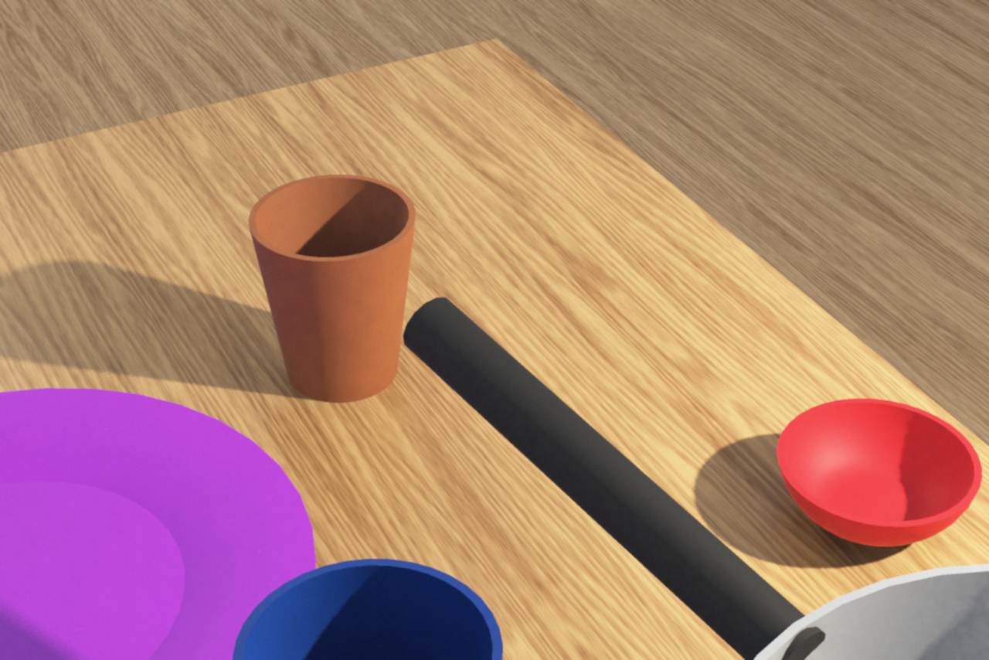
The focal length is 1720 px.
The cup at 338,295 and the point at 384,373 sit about 5.8 cm from each other.
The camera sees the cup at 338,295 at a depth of 73.0 cm.
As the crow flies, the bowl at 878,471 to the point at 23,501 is 35.7 cm.
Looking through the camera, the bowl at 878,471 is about 72.6 cm away.
